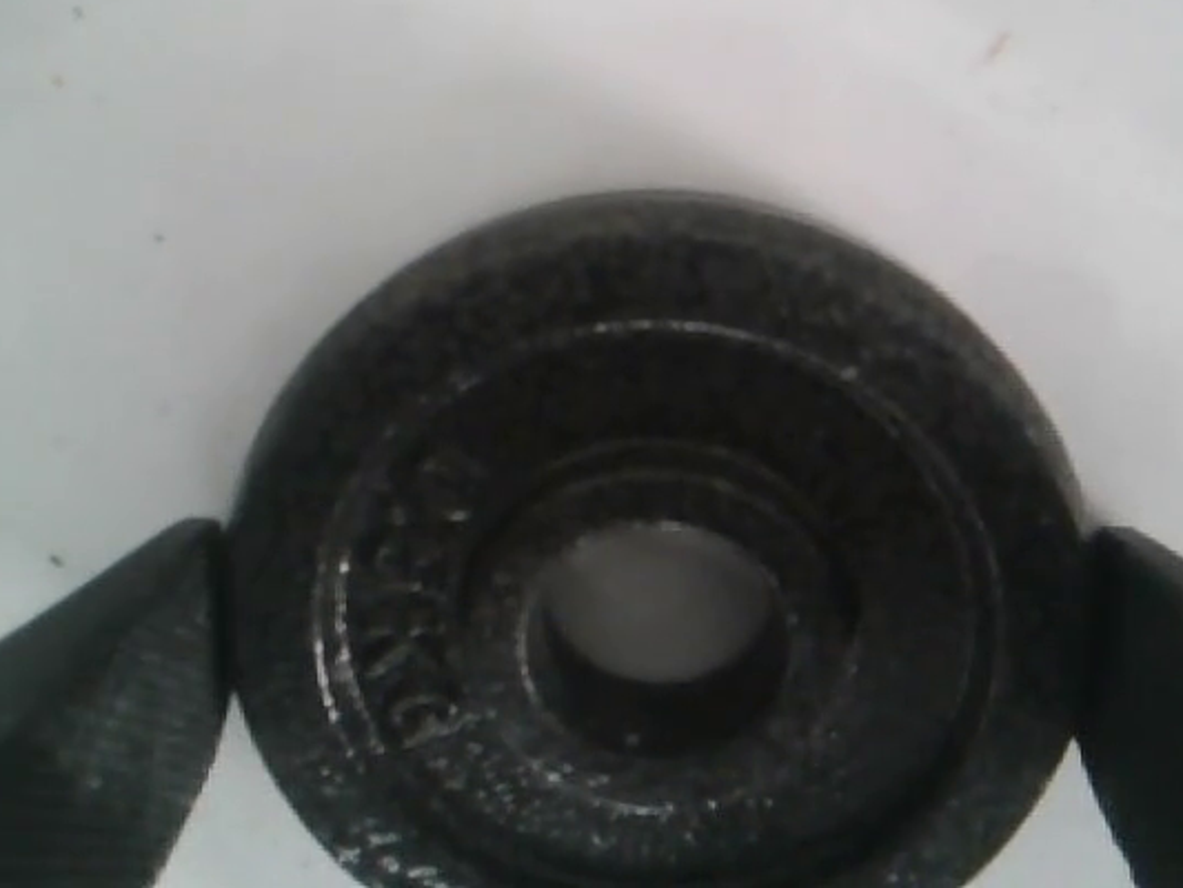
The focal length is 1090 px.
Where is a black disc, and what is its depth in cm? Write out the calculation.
Pixel: (607, 365)
Edges: (234, 541), (1079, 541)
Apparent span = 1079 − 234 = 845 px
True span ≈ 8.4 cm
Depth = focal length × true span ÷ apparent span = 1090 × 8.4 ÷ 845 = 10.8 cm
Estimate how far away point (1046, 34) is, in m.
0.109
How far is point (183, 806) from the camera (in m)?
0.106
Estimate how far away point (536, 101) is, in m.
0.113
